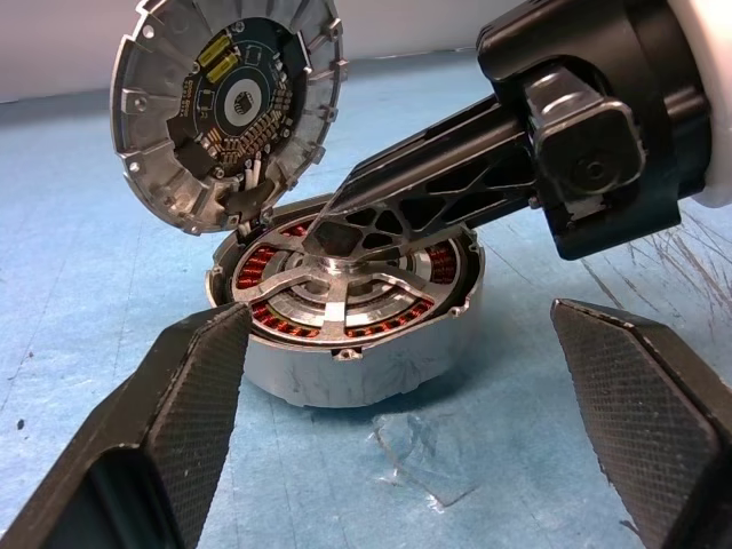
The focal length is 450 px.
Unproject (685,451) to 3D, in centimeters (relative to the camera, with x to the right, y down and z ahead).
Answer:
(4.5, 2.4, 6.2)

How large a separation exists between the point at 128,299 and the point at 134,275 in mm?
20

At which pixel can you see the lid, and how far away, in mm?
(223, 109), 146 mm

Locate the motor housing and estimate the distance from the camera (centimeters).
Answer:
[366,356], 13.6 centimeters

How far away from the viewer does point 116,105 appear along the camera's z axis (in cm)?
11.4

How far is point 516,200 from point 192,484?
9.8 centimetres

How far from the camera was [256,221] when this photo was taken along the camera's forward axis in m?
0.181

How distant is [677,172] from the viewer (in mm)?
102

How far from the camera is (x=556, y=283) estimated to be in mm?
200

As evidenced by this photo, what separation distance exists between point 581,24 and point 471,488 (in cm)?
12.3

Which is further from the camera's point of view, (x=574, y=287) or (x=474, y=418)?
(x=574, y=287)

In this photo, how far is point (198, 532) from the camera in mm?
74

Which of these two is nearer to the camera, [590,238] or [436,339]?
[590,238]

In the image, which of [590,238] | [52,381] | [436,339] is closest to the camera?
[590,238]

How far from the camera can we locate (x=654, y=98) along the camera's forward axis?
0.094m

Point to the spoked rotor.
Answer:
(344, 280)

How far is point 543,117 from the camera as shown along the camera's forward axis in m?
0.093

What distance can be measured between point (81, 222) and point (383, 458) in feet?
0.828

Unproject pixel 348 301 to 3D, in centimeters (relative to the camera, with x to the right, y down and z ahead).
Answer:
(-0.5, 0.7, 15.2)

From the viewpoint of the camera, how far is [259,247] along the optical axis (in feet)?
0.580
